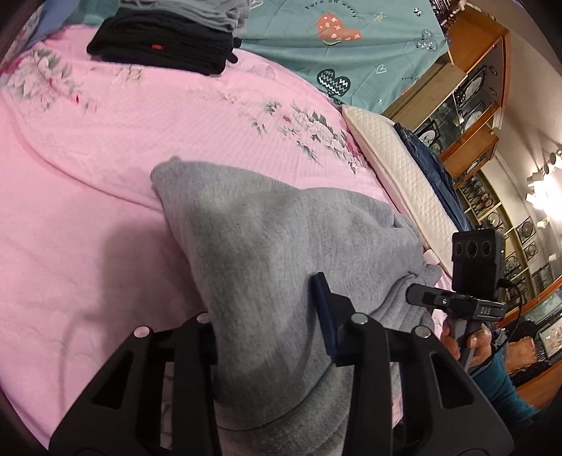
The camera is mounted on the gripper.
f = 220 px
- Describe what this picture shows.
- A black hand-held gripper handles a grey cloth item over a bed with a pink patterned sheet, with folded dark and grey fabric and a teal cover with heart designs at the far end.
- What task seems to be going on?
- Folding laundry
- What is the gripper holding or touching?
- A piece of grey fabric
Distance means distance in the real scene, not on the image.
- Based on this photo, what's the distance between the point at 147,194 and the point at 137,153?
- They're about 57 mm apart.
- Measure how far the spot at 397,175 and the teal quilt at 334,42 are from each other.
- About 462 mm apart.
